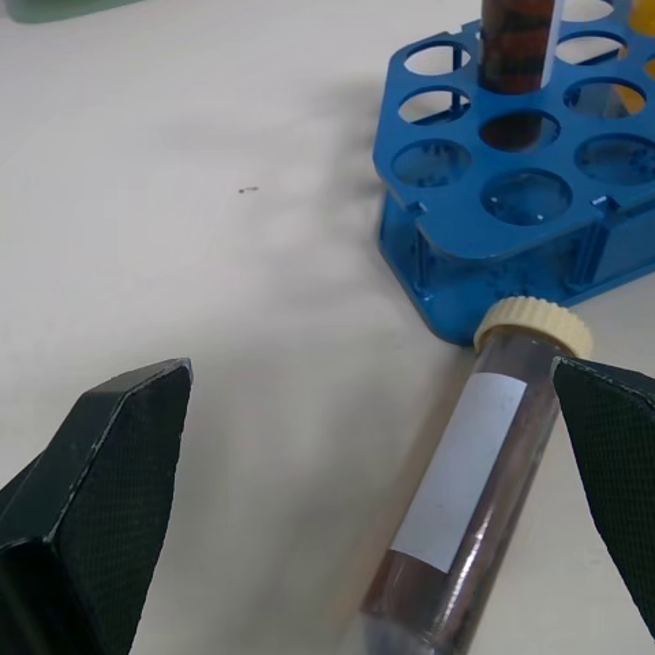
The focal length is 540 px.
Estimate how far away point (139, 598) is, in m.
0.074
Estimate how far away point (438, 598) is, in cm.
12.0
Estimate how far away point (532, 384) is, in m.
0.145
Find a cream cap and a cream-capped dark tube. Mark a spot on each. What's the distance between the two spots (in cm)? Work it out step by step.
Cream cap: at (535, 314), depth ~ 15.5 cm
Cream-capped dark tube: at (426, 599), depth ~ 12.0 cm
Offset in the image plane ~ 7.5 cm
Depth offset = 15.5 - 12.0 = 3.5 cm
Distance = sqrt(offset in the image plane**2 + depth offset**2) = sqrt(7.5**2 + 3.5**2) = 8.3 cm
